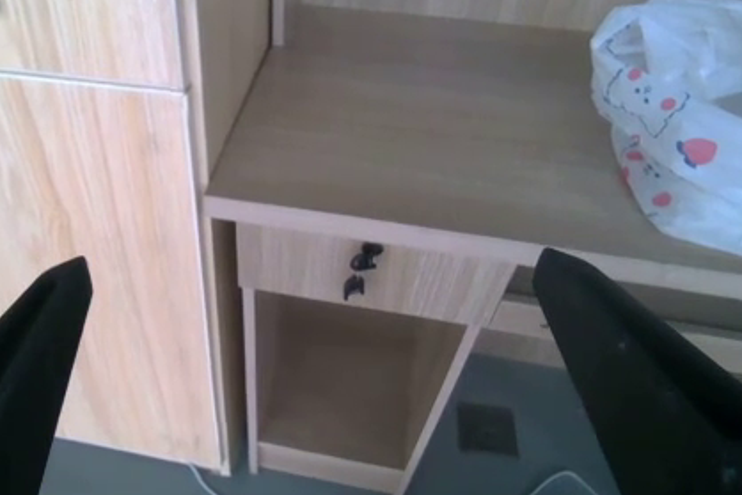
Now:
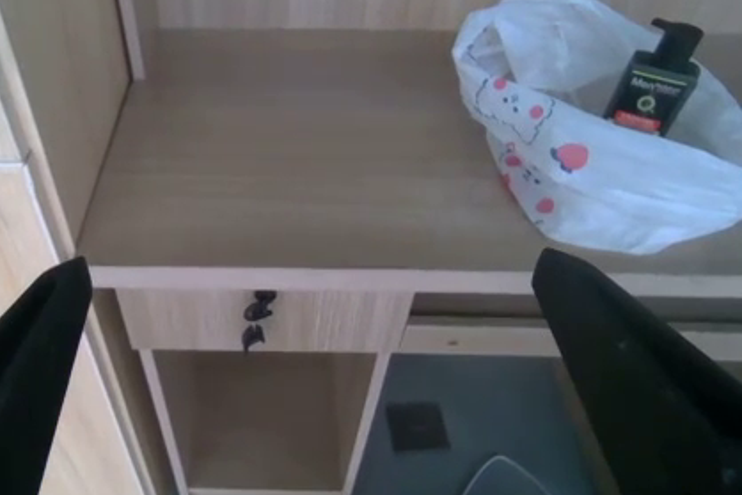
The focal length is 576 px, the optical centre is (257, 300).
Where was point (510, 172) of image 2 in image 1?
[630, 166]
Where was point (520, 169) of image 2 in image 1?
[642, 163]
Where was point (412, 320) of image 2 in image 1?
[508, 296]
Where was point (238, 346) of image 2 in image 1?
[338, 296]
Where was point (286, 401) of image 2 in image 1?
[362, 379]
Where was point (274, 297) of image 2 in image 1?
[380, 251]
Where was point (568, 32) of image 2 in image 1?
[718, 40]
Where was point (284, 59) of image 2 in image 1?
[417, 42]
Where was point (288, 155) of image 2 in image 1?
[410, 127]
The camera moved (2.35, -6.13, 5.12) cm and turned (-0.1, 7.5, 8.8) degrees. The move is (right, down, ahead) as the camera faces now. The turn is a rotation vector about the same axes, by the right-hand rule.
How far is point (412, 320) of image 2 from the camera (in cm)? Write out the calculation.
Match in image 1: (508, 296)
Lens distortion: small
Without the rotation = (508, 296) rotated by (0.1, -7.5, -8.8) degrees = (420, 264)
Shift in y = 264 - 320 = -56 px
Pixels from centre = 264 - 300 = -36 px
Depth = (focal length · move down - pixels from centre · move ahead) / shift = (576 · (-6.13) - (-36) · 5.12) / (-56) = (-3530.88 - (-184.32)) / (-56) = -3346.56 / (-56) = 59.8 cm
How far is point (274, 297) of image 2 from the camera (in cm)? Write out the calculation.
Match in image 1: (380, 251)
Lens distortion: small
Without the rotation = (380, 251) rotated by (0.1, -7.5, -8.8) degrees = (294, 239)
Shift in y = 239 - 297 = -58 px
Pixels from centre = 239 - 300 = -61 px
Depth = (focal length · move down - pixels from centre · move ahead) / shift = (576 · (-6.13) - (-61) · 5.12) / (-58) = (-3530.88 - (-312.32)) / (-58) = -3218.56 / (-58) = 55.5 cm
